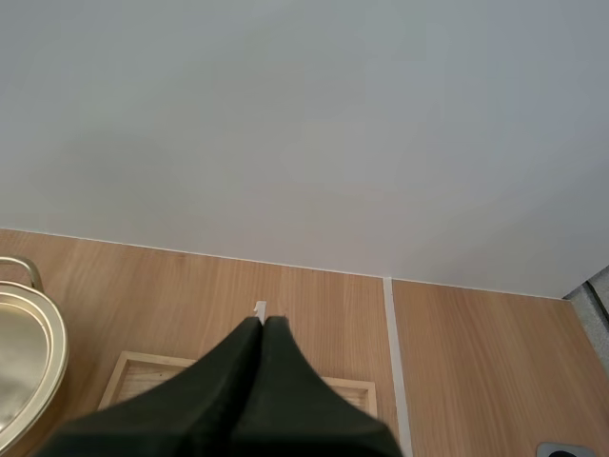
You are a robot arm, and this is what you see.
Q1. Of the two, pixel (449, 268) and pixel (177, 31), which one is farther back?
A1. pixel (449, 268)

